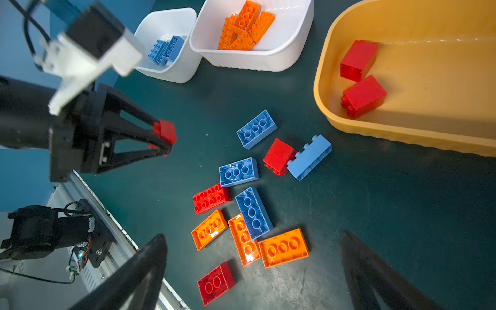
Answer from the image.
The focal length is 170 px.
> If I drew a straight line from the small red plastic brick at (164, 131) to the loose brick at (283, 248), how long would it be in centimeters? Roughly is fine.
My estimate is 22cm.
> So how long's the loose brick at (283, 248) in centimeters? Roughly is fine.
7cm or so.
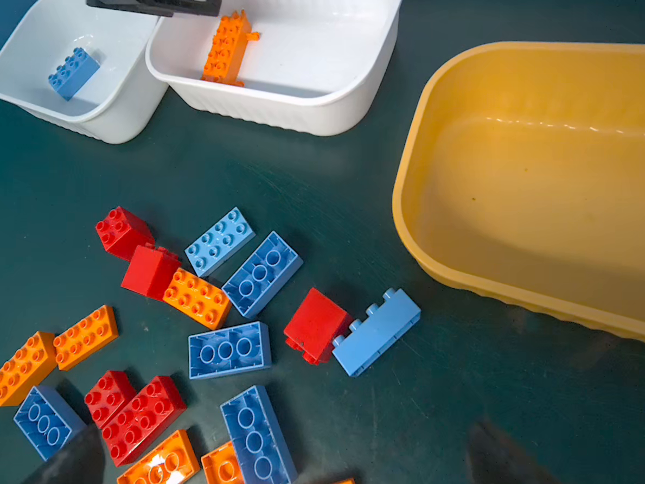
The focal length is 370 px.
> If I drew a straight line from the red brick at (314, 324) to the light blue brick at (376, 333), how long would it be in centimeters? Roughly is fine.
My estimate is 4cm.
